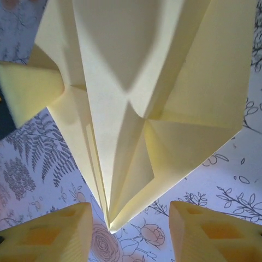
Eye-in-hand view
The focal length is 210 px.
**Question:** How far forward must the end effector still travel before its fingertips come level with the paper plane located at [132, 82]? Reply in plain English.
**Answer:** 4.0 centimeters more.

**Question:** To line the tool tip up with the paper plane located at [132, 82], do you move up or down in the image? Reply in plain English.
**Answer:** That's a move up.

